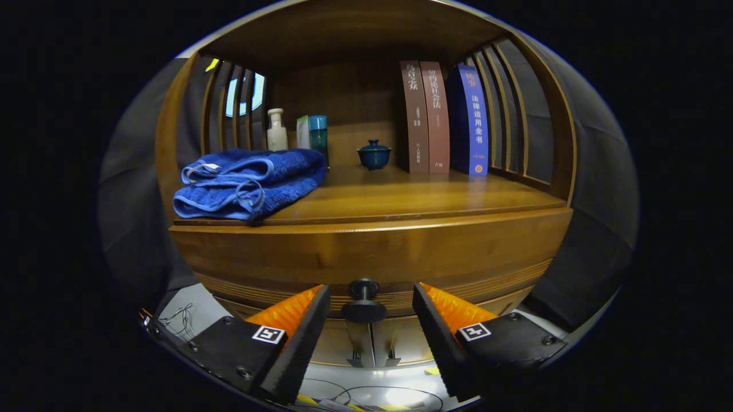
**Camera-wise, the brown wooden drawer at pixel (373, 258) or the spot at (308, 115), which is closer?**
the brown wooden drawer at pixel (373, 258)

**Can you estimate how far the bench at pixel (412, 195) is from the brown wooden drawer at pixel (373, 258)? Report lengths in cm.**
9.2 centimeters

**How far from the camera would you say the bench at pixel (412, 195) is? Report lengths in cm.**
19.4 centimeters

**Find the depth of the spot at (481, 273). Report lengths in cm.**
14.8 centimeters

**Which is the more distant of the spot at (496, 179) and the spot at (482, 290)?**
the spot at (496, 179)

